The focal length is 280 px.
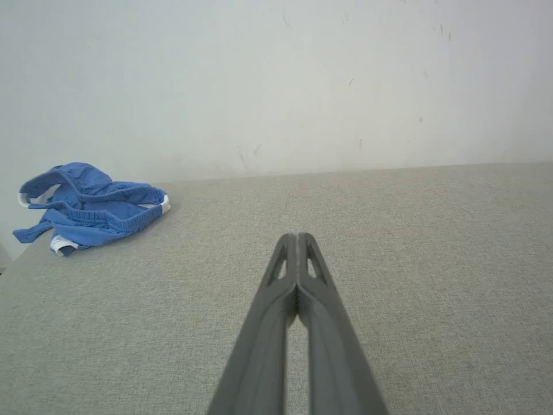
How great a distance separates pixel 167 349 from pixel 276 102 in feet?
1.55

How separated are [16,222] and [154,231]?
64.9 cm

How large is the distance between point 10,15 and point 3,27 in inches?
1.13

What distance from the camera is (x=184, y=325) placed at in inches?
10.24

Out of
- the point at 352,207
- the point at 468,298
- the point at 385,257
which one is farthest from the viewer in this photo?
the point at 352,207

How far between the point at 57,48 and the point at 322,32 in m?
0.48

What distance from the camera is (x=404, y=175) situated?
0.44 metres

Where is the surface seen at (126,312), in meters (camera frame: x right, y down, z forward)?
(-0.140, 0.098, 0.283)

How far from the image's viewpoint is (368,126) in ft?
1.94

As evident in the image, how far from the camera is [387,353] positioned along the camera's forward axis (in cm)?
21.4

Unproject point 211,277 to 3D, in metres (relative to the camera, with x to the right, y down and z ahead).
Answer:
(-0.065, 0.071, 0.300)

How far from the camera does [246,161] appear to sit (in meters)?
0.65

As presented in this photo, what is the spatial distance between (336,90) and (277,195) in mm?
274

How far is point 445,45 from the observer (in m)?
0.49

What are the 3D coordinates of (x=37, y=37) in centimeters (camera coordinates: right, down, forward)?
(-43.1, -30.6, 52.4)

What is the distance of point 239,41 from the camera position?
0.51 metres

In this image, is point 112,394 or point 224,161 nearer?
point 112,394

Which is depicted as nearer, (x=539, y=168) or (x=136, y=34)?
(x=539, y=168)

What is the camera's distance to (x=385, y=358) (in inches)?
8.33

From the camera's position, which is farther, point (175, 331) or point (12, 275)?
point (12, 275)

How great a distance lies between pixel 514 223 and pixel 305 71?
16.81 inches

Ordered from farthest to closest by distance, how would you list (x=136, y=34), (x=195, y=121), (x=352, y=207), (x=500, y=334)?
(x=195, y=121), (x=136, y=34), (x=352, y=207), (x=500, y=334)

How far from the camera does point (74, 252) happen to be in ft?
1.24
